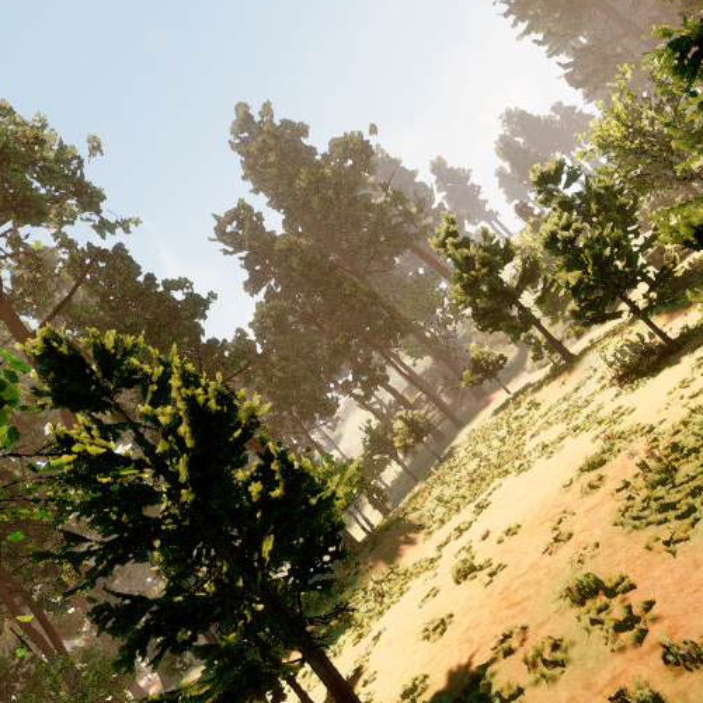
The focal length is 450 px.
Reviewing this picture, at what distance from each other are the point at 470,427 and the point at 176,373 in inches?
1425

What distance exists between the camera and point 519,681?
21.0ft

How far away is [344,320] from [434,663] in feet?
141

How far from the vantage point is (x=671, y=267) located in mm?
14937

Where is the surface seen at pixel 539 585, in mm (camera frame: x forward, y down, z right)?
(8399, 4563, 3652)

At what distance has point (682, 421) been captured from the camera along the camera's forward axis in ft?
32.4

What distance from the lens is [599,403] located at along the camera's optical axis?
54.1 ft

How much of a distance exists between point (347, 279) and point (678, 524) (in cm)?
4356

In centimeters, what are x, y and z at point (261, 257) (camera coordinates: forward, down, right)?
(5233, -1055, -1028)

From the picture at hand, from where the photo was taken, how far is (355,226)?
5545cm

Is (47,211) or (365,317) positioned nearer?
(47,211)

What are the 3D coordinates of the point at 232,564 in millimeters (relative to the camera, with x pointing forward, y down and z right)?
(6494, 3223, -1796)

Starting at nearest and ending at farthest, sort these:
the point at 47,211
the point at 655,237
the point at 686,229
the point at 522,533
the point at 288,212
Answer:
the point at 686,229, the point at 522,533, the point at 655,237, the point at 47,211, the point at 288,212

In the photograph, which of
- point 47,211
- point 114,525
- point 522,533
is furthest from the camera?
point 47,211

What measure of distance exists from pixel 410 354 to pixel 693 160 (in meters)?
55.5

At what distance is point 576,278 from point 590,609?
37.3 ft

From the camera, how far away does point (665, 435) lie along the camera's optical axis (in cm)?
1018

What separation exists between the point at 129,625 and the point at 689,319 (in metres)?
20.0

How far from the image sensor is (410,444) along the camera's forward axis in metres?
37.1

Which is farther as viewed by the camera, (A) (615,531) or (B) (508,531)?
(B) (508,531)

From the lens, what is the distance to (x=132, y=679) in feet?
113

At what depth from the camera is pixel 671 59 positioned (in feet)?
7.85

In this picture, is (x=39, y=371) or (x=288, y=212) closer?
(x=39, y=371)
